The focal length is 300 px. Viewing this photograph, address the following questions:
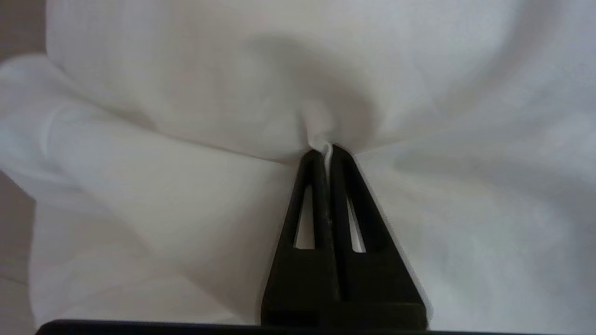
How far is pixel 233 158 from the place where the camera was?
149 millimetres
